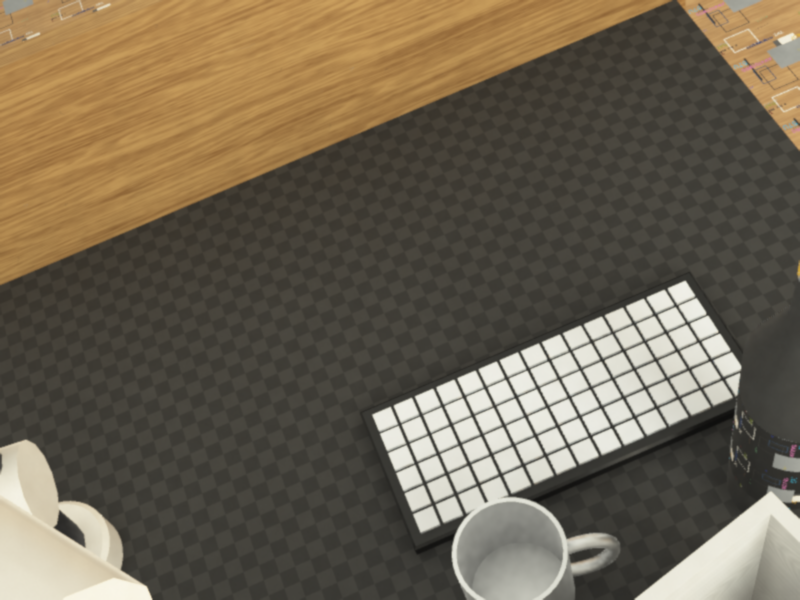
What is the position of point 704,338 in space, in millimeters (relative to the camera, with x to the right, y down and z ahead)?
(245, 31, 911)

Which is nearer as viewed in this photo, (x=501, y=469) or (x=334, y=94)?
(x=501, y=469)

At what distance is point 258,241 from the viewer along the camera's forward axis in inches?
42.07

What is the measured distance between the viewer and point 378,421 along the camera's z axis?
92.3 centimetres

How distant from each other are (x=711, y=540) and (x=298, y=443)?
1.273ft

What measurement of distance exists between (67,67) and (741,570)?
64.9 centimetres

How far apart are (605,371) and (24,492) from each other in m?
0.449

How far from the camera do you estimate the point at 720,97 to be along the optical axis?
1057mm

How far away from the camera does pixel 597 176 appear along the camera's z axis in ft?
3.396

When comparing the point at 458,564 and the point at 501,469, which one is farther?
the point at 501,469

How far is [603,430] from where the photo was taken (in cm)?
88.5

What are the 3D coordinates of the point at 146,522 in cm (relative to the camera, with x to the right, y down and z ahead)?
(-20.9, 18.3, 93.2)

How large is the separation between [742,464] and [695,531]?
0.276ft

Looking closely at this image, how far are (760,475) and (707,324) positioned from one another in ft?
0.573

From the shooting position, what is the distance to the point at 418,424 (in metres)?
0.915

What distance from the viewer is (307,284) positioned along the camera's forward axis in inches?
40.60

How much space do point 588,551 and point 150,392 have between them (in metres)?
0.407

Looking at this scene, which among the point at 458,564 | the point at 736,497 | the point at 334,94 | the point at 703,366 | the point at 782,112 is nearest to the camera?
the point at 458,564

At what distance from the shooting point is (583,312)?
96.1 cm

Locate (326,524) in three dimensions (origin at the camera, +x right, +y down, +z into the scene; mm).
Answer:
(-59, 179, 902)

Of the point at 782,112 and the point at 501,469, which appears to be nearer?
the point at 501,469

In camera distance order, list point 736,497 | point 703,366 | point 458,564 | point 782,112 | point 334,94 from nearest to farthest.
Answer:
point 458,564 < point 736,497 < point 703,366 < point 334,94 < point 782,112

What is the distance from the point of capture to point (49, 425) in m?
1.002
